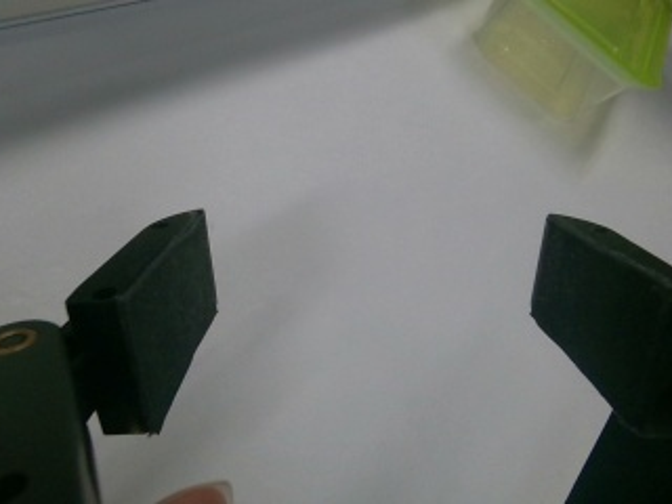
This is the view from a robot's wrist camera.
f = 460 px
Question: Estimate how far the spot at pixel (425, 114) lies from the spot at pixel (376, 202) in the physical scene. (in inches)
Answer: 3 inches.

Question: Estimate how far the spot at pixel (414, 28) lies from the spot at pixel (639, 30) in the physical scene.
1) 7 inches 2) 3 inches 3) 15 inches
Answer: 1) 7 inches

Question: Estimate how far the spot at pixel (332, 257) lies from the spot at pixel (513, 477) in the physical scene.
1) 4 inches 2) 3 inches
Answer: 1) 4 inches

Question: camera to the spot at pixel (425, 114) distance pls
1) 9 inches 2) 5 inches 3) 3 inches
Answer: 1) 9 inches

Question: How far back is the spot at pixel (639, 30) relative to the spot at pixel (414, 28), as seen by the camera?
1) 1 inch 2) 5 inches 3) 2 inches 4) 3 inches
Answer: 3) 2 inches

